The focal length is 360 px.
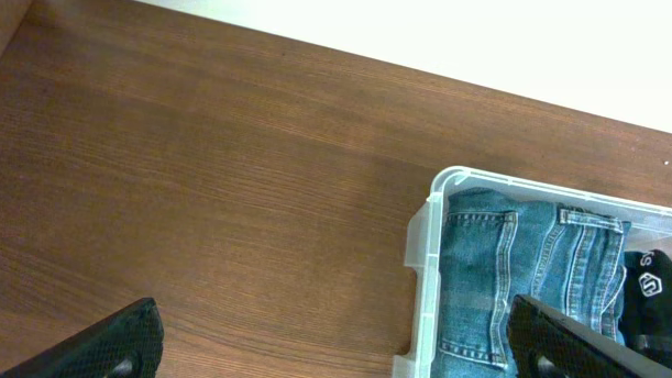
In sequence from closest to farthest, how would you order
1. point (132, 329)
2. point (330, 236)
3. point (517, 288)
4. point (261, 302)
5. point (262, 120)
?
1. point (132, 329)
2. point (517, 288)
3. point (261, 302)
4. point (330, 236)
5. point (262, 120)

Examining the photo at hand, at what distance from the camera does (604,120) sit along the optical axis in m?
0.539

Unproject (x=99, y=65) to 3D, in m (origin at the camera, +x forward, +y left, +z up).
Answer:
(0.480, 0.319, 0.167)

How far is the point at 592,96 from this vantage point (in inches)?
19.97

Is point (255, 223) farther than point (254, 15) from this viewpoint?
No

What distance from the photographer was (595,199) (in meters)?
0.339

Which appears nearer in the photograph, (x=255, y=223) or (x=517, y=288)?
(x=517, y=288)

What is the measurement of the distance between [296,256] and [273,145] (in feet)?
0.487

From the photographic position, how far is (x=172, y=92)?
0.479 meters

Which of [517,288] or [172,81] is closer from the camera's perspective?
[517,288]

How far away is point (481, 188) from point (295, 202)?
0.221 m

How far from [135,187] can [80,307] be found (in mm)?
146

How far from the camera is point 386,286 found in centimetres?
43.7

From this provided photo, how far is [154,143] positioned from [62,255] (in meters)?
0.166

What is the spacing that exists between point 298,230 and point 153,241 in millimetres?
172

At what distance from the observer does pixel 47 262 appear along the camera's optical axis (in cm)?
40.5

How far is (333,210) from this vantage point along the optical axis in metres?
0.457

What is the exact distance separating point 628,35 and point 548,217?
0.249 metres

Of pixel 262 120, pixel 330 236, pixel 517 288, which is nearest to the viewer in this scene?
pixel 517 288

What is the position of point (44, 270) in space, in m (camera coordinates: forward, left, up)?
(0.402, 0.331, -0.093)

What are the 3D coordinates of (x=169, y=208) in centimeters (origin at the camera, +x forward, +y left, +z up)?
(43.6, 20.3, -2.4)

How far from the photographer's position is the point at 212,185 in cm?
45.0

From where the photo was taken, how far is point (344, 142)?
1.590 feet
